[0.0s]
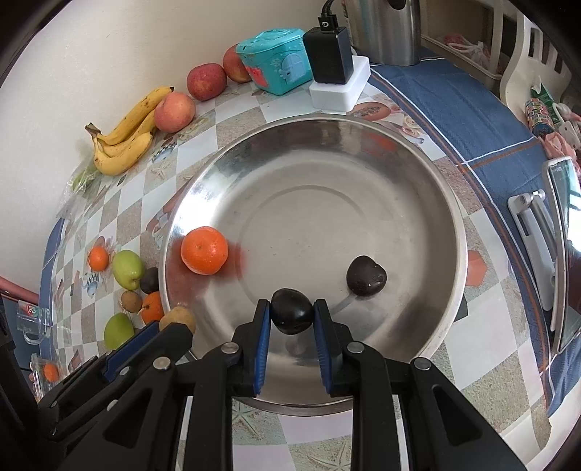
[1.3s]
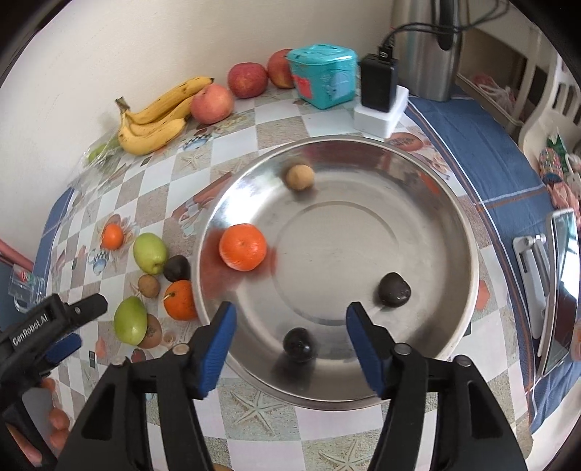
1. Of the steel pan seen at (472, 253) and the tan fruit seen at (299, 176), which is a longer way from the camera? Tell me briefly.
The tan fruit, by depth.
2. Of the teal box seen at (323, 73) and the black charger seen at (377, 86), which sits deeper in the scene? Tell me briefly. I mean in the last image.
Probably the teal box.
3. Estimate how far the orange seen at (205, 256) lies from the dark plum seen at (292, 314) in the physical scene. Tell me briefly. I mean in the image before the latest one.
Looks like 9.0 cm.
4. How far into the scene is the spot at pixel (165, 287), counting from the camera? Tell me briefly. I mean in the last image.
That's 20.9 cm.
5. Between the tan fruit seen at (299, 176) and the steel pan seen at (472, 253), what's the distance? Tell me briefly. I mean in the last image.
My estimate is 16.9 cm.
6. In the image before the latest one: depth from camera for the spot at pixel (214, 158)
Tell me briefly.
19.2 cm or so.
